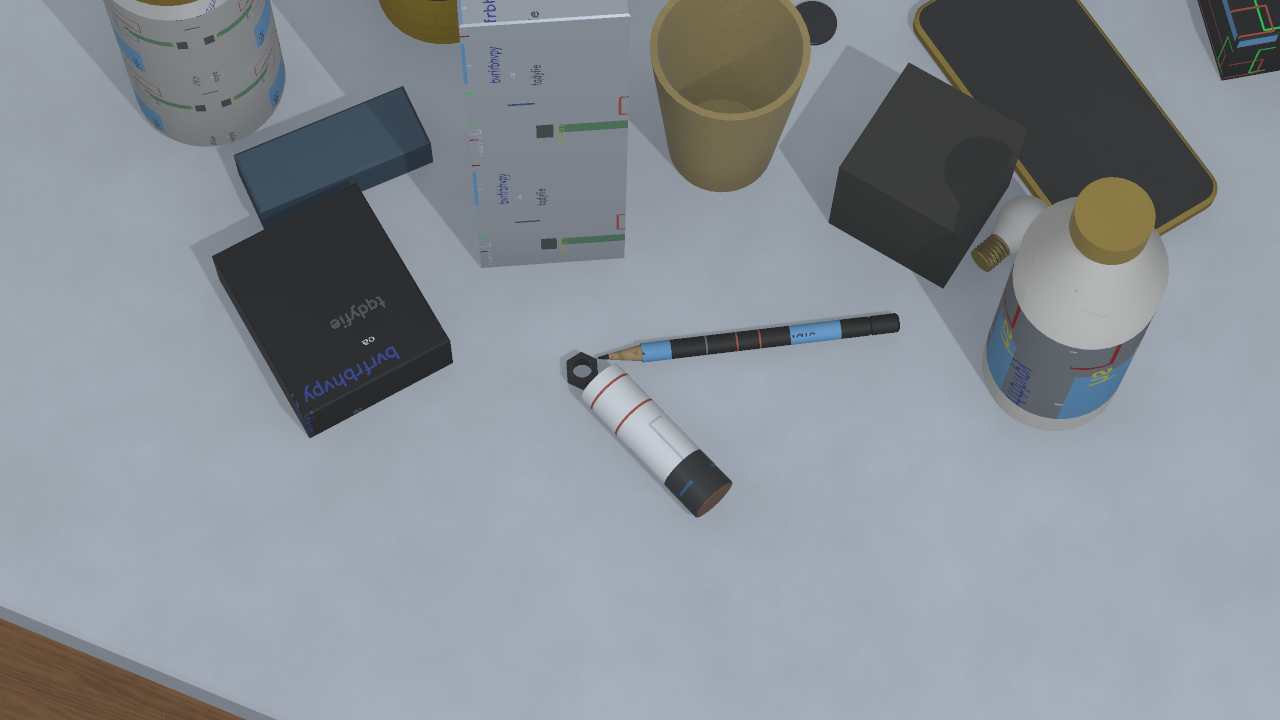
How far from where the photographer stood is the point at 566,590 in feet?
3.806

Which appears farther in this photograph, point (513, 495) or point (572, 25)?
point (513, 495)

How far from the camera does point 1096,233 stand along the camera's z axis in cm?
104.8

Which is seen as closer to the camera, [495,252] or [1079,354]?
[1079,354]

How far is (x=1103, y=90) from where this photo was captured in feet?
4.055

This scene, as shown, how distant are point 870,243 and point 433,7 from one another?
21.2 centimetres

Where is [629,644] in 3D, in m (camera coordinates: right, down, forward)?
(-0.004, 0.115, 1.152)

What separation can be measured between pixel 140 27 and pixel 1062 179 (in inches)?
15.51

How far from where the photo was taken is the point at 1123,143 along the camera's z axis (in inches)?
48.30

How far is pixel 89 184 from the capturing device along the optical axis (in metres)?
1.221

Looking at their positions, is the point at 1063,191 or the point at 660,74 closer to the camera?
the point at 660,74

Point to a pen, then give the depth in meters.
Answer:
(759, 338), 1.192 meters

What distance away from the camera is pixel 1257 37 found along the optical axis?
1213mm

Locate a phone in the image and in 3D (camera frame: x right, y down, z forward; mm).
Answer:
(1066, 100), at (185, -112, 1234)

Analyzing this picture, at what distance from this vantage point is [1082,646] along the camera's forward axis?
1.155 meters

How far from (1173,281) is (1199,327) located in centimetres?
2.3

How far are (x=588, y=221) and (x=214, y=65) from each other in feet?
0.541

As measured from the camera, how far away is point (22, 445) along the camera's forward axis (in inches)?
46.40

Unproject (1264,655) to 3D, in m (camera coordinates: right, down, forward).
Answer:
(0.253, 0.120, 1.155)
